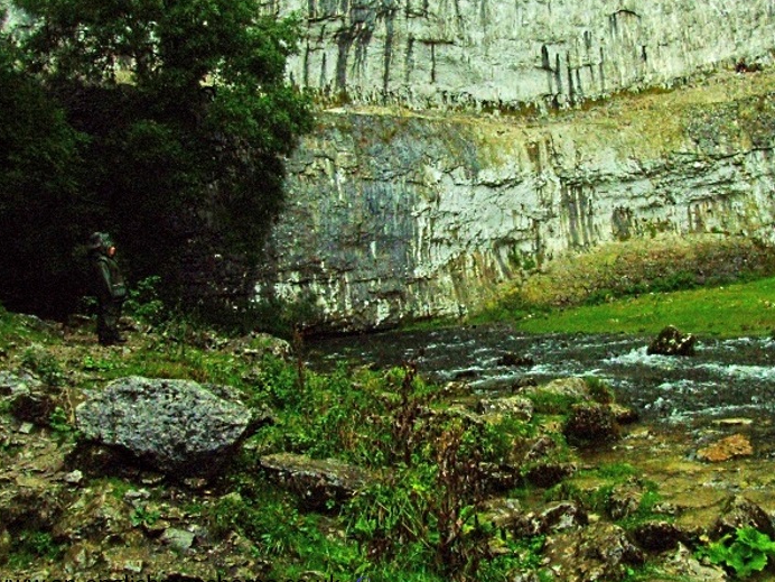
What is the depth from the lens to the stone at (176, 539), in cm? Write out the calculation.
Opposite edges: (162, 534), (193, 544)
Physical size parallel to the image plane ≈ 28.8 cm
Size in pixels = √((193 − 162)² + (544 − 534)²) = 33 px
Focal length ≈ 690 px
Depth = focal length × physical size ÷ size in pixels = 690 × 28.8 ÷ 33 = 602.2 cm
